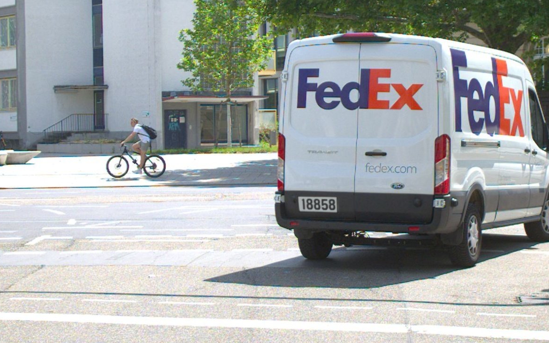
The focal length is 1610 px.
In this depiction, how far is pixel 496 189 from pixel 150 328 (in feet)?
21.9

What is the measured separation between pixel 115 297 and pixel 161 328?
236cm

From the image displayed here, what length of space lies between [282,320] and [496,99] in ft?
19.2

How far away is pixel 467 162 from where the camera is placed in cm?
1696

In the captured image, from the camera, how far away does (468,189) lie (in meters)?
17.1

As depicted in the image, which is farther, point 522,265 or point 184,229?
point 184,229

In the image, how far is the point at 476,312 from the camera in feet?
45.6

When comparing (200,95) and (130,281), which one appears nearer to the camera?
(130,281)

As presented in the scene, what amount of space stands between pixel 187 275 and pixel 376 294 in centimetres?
260

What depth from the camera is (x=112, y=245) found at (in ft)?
67.6

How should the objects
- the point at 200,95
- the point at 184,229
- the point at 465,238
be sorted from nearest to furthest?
the point at 465,238 < the point at 184,229 < the point at 200,95

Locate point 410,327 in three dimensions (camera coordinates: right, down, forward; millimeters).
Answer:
(1064, 1215, 12619)

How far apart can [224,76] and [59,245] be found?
45.0 m

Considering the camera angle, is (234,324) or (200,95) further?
(200,95)

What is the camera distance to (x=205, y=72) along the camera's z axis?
260 feet

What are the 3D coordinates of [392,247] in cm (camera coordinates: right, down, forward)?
(132, 84, 1792)

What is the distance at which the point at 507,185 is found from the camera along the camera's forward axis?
18481mm

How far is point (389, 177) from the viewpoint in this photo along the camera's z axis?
1681 cm

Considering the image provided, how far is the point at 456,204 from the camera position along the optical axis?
16.7 metres

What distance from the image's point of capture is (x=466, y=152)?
55.6 ft

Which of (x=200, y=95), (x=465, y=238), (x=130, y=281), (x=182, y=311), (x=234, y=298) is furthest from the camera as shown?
(x=200, y=95)

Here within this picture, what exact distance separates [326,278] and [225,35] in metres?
49.5

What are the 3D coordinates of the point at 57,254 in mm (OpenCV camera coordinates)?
(-2630, 996, 19448)
